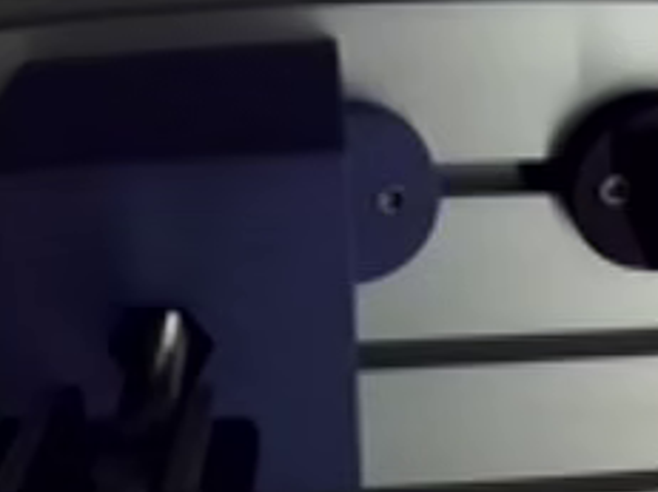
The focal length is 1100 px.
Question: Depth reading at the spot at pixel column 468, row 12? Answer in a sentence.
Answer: The spot at pixel column 468, row 12 appears at a camera distance of 24.8 cm.

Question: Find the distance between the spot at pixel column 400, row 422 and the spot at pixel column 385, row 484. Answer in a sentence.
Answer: The segment joining the spot at pixel column 400, row 422 and the spot at pixel column 385, row 484 has a length of 2.2 cm.

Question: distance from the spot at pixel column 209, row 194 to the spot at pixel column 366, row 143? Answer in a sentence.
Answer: The distance from the spot at pixel column 209, row 194 to the spot at pixel column 366, row 143 is 7.0 cm.

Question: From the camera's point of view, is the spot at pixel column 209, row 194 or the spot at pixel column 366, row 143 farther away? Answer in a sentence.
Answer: Comparing how far the spot at pixel column 366, row 143 and the spot at pixel column 209, row 194 are from the camera, the farther is the spot at pixel column 366, row 143.

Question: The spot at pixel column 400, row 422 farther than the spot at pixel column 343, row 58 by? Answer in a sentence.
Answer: Along the viewing axis, the spot at pixel column 400, row 422 lies beyond the spot at pixel column 343, row 58 by 4.7 cm.

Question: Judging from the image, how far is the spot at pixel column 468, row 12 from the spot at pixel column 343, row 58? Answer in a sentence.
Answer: The distance from the spot at pixel column 468, row 12 to the spot at pixel column 343, row 58 is 3.1 cm.

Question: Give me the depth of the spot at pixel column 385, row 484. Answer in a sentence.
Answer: The range from the camera to the spot at pixel column 385, row 484 is 30.9 cm.

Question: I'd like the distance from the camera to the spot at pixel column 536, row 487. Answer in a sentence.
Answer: The distance from the camera to the spot at pixel column 536, row 487 is 31.8 cm.

